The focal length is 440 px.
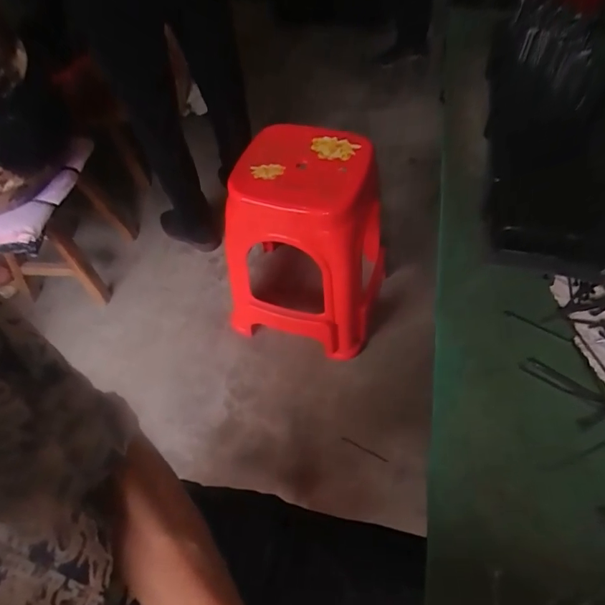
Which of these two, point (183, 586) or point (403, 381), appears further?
point (403, 381)

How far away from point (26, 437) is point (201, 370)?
0.98 m

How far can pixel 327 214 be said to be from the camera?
886 millimetres

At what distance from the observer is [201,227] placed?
1473mm

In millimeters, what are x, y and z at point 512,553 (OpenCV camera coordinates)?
(192, 230, 408)

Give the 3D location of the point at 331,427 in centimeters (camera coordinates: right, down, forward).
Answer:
(6.7, 29.0, 103.1)

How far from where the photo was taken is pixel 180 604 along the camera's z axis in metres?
0.28

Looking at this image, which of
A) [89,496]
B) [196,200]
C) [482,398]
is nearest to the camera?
[89,496]

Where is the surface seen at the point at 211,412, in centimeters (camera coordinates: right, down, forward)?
(-22.6, 27.5, 110.9)

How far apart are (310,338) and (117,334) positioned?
0.57 meters

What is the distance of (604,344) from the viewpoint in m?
0.51

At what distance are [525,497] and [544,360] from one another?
157 millimetres

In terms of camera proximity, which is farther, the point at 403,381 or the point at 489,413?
the point at 403,381

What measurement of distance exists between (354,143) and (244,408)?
67.4 cm

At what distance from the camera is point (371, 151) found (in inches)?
35.82

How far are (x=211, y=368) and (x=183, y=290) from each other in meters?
0.39

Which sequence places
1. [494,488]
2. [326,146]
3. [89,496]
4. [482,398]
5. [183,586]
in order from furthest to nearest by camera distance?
[326,146]
[482,398]
[494,488]
[89,496]
[183,586]

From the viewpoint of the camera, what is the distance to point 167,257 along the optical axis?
1.56m

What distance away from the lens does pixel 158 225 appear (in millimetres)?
1566

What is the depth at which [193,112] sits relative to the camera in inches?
61.98

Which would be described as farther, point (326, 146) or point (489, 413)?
point (326, 146)

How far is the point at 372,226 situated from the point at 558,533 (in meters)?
1.10

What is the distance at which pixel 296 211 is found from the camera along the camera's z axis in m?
0.91
